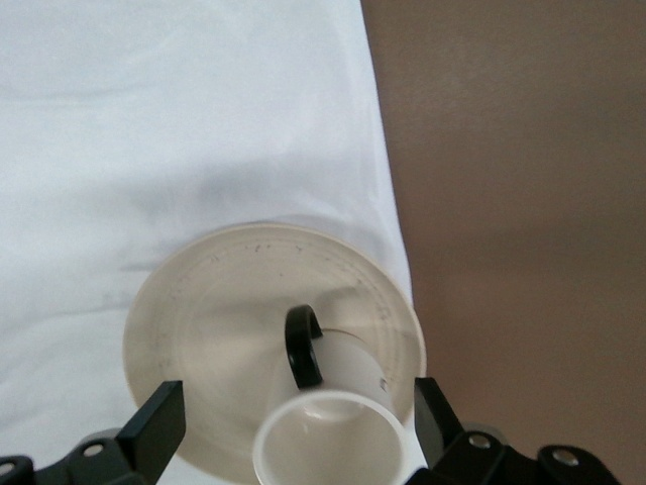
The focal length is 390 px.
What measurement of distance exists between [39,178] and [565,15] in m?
0.383

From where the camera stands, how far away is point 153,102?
268 mm

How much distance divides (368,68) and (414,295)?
171 millimetres

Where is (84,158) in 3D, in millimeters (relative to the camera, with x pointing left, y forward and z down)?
(173, 278, -62)

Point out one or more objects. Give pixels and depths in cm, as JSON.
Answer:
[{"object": "mug", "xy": [333, 445], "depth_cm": 30.9}]

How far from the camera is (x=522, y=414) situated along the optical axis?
33.5cm

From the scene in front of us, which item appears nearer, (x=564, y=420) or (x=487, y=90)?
(x=487, y=90)

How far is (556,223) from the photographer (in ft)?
0.960

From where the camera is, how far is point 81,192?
0.284 metres

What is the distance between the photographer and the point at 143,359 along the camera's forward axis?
0.303 meters

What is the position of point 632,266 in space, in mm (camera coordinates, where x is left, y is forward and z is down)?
(-239, 301, 17)

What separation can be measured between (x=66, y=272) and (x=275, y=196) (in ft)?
0.571

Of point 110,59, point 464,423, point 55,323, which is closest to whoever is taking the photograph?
point 110,59

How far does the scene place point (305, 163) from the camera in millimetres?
277

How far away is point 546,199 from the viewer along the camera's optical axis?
11.34 inches

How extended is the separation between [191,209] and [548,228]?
26.8cm

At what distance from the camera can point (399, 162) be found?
28.2cm

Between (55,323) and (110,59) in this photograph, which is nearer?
(110,59)
